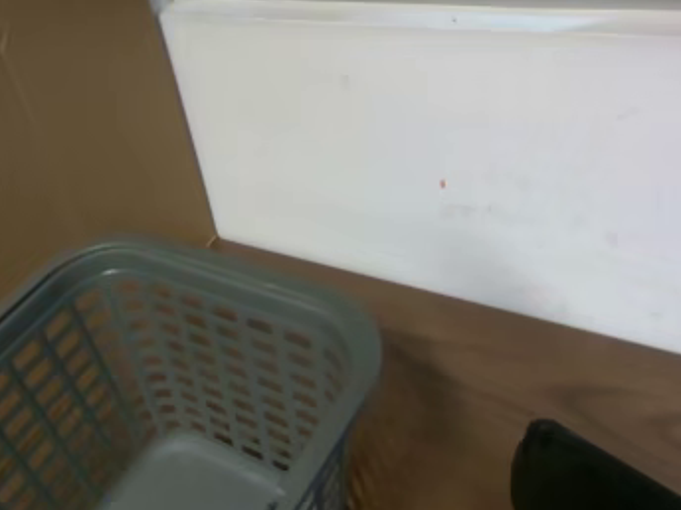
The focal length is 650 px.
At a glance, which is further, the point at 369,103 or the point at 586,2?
the point at 369,103

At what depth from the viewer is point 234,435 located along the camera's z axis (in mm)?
636

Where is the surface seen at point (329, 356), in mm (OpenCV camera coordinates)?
(-10, 74, 477)

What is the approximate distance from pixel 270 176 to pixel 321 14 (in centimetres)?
24.9

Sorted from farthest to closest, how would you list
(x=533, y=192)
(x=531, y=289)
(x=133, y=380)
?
(x=531, y=289)
(x=533, y=192)
(x=133, y=380)

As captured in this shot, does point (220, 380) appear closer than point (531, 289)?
Yes

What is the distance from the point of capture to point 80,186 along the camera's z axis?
2.282 ft

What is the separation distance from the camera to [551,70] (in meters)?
0.613

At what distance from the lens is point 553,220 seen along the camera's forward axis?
2.351 ft

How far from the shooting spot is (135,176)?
0.780m

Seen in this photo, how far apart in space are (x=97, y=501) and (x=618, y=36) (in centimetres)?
63.7

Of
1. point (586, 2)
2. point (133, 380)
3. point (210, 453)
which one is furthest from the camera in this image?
point (210, 453)

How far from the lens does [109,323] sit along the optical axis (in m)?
0.570

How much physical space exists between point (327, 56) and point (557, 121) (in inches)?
9.52

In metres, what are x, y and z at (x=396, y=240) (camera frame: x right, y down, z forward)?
(0.067, -0.019, 0.832)

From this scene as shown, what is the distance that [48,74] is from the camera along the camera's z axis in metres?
0.620

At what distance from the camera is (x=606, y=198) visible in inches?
26.53

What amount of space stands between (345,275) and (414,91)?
300 millimetres

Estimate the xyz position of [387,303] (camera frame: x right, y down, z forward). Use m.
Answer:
(0.056, 0.062, 0.851)

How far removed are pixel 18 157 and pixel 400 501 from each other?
511 mm

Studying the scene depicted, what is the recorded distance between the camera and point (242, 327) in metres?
0.519

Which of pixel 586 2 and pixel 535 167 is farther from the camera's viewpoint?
pixel 535 167

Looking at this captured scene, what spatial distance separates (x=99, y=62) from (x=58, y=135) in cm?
9.9
